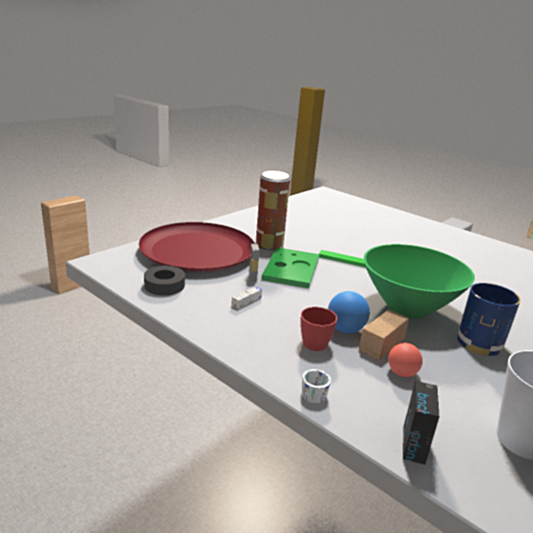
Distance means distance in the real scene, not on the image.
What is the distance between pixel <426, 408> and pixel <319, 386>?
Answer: 0.119 m.
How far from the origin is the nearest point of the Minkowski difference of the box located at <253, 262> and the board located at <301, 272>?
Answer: 0.007 m.
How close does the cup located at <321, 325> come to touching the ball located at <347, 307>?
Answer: 0.009 m.
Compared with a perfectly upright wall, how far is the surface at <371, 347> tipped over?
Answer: 0°.
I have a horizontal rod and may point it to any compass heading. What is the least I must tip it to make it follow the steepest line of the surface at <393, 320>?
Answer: 0°.
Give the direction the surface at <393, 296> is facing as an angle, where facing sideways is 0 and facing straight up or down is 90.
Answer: 34°.
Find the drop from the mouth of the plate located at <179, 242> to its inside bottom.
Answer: 0.014 m.
